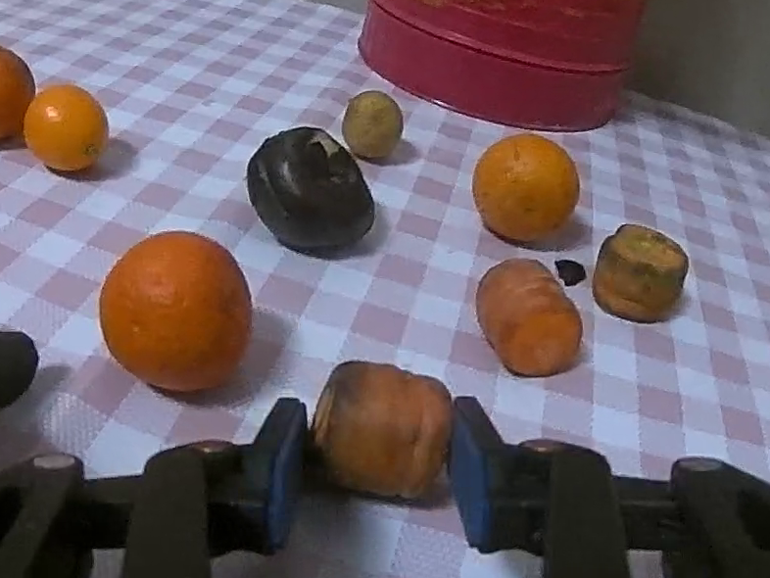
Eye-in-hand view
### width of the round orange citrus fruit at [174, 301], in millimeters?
37 mm

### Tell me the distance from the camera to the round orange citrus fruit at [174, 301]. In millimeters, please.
159 mm

